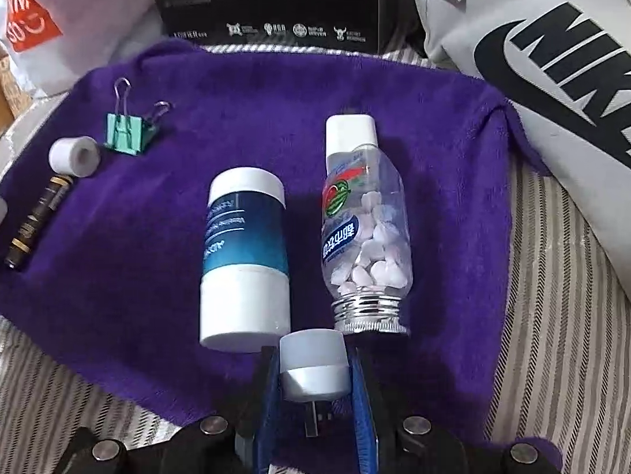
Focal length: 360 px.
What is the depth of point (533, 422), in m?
0.126
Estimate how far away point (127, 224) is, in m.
0.190
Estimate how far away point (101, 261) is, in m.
0.182
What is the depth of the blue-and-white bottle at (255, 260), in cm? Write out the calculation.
Actual span ≈ 3.4 cm
Opposite edges: (202, 260), (287, 260)
Span in the image = 287 - 202 = 85 px
Depth = focal length · actual span / span in the image = 360 · 3.4 / 85 = 14.4 cm
